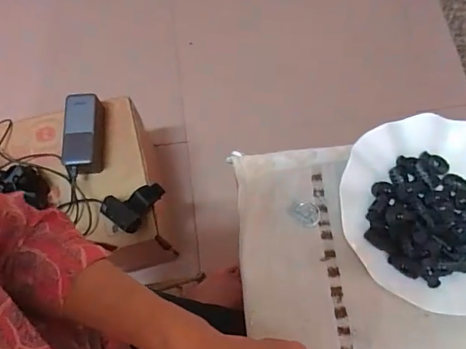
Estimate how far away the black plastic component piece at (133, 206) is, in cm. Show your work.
Opposite edges: (156, 183), (122, 230)
Physical span ≈ 9.5 cm
Apparent span = √((156 − 122)² + (230 − 183)²) = 58 px
Focal length ≈ 410 px
Depth = focal length × physical span / apparent span = 410 × 9.5 / 58 = 67.2 cm
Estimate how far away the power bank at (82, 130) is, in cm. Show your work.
Opposite edges: (85, 93), (83, 174)
Physical span ≈ 14.0 cm
Apparent span = √((85 − 83)² + (174 − 93)²) = 81 px
Depth = focal length × physical span / apparent span = 410 × 14.0 / 81 = 70.9 cm
